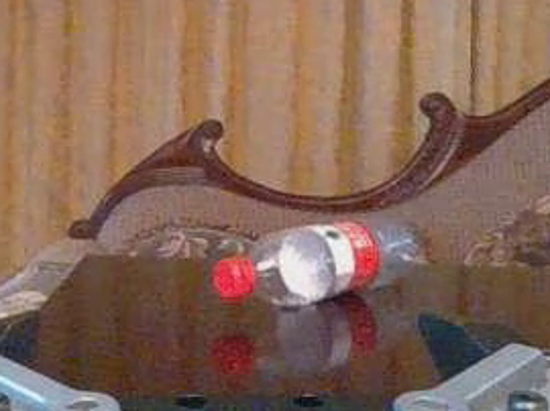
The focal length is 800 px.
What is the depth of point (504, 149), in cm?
195.7
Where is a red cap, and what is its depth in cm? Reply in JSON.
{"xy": [235, 273], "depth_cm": 61.9}
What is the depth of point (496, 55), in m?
2.485
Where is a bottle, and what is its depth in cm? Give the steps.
Position in the image: (306, 263)
Edge pixels: (307, 224), (326, 297)
Apparent size = sqrt((326 - 307)^2 + (297 - 224)^2) = 75 px
Actual size: about 6.2 cm
Depth = focal length * actual size / apparent size = 800 * 6.2 / 75 = 66.1 cm
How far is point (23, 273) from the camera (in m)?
1.662
